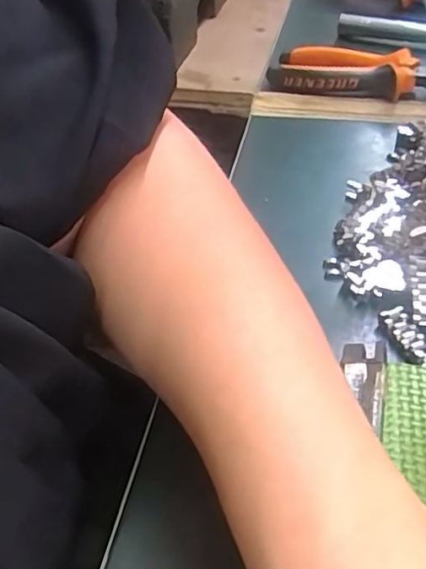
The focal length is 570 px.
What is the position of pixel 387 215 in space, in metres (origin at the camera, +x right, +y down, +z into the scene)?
(0.105, -0.041, 0.342)

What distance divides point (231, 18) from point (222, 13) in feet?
0.08

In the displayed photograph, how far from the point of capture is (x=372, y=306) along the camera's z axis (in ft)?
0.98

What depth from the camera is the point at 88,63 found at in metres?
0.22

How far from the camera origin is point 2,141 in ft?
0.64

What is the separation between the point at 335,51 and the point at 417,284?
28.6cm

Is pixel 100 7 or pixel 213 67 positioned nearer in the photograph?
pixel 100 7

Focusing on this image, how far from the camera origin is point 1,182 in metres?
0.19

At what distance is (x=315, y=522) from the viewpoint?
138mm

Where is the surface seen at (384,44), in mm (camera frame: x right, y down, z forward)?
(168, -235, 556)

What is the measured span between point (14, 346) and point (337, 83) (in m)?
0.38

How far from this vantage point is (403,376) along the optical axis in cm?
25.7

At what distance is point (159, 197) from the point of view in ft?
0.71

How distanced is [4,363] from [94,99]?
0.351 feet

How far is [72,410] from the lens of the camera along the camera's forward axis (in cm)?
19.3

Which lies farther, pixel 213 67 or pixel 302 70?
pixel 213 67

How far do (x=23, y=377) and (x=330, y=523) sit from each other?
9.4 centimetres

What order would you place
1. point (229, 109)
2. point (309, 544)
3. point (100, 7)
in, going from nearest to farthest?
point (309, 544) < point (100, 7) < point (229, 109)

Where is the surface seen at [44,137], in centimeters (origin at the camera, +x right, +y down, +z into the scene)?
(-5.9, -5.2, 20.3)

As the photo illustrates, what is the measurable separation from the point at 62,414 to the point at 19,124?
98mm

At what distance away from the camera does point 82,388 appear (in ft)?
0.65

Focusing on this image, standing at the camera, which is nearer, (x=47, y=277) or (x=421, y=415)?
(x=47, y=277)

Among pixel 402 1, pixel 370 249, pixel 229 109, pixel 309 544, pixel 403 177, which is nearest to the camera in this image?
pixel 309 544
